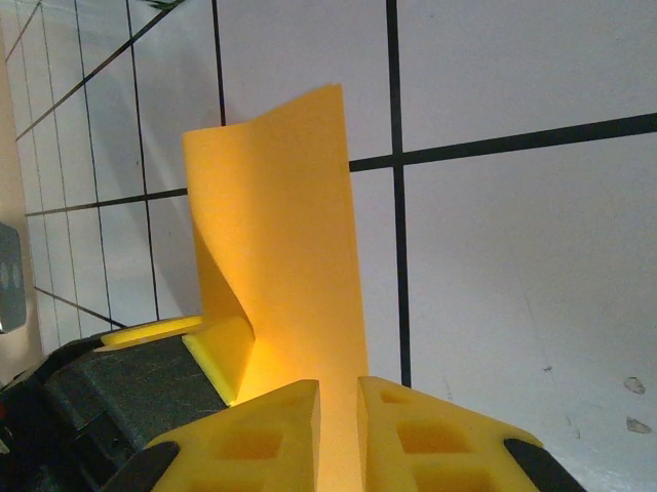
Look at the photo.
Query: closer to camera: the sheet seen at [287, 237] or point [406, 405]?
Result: Point [406, 405].
